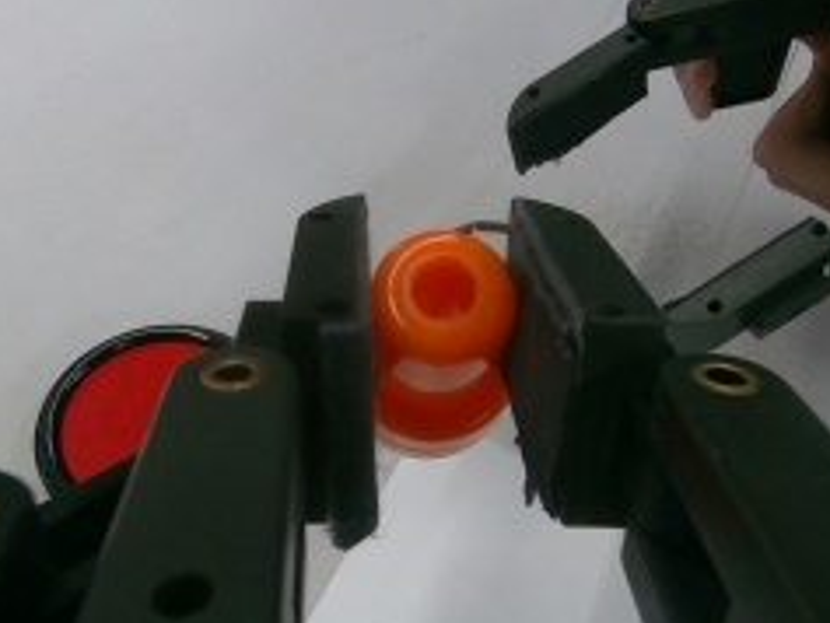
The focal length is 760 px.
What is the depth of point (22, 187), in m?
0.276
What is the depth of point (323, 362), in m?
0.084
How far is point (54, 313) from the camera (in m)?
0.245
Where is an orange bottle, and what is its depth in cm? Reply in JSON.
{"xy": [443, 337], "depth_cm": 10.4}
